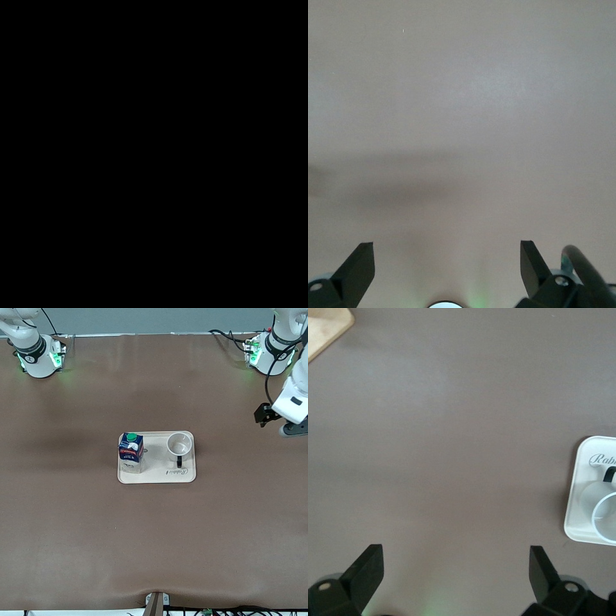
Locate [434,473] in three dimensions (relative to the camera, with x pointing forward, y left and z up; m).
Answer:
(0.533, 0.058, -0.025)

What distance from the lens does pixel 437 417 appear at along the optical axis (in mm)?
509

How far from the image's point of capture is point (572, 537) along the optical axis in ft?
1.658

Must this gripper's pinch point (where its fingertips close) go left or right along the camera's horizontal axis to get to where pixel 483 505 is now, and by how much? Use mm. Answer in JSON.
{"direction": "right", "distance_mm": 50}

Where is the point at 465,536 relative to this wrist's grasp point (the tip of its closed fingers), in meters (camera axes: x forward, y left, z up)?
(0.387, -0.012, -0.101)

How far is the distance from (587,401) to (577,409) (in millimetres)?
24

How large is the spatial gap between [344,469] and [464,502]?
0.912 feet

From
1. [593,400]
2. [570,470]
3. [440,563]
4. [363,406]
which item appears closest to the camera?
[593,400]

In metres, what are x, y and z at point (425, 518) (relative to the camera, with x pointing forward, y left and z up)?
(0.556, 0.082, -0.125)

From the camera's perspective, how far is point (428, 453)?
1.726 feet

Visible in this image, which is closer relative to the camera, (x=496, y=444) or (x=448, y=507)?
(x=496, y=444)

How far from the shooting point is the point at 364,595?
128 mm

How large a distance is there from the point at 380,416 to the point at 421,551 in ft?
1.035

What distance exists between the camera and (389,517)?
568 mm

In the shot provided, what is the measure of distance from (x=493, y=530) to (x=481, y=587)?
0.486ft

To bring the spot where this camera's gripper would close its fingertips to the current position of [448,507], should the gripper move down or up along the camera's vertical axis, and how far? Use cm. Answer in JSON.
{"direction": "down", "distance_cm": 3.5}

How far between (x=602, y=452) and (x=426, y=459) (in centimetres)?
35.3

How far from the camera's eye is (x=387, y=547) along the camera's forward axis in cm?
58.4

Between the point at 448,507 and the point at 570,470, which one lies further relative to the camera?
the point at 448,507

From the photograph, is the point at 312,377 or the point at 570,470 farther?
the point at 312,377

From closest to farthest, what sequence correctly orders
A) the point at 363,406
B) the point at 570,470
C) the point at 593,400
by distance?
the point at 593,400, the point at 570,470, the point at 363,406

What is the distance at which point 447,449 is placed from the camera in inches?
20.41

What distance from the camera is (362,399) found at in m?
0.523

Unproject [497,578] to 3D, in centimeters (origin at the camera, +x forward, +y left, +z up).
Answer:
(56.1, -8.0, -26.5)

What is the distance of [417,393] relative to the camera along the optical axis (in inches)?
19.87

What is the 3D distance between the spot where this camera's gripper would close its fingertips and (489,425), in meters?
0.365

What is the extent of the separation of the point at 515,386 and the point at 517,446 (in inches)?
4.61
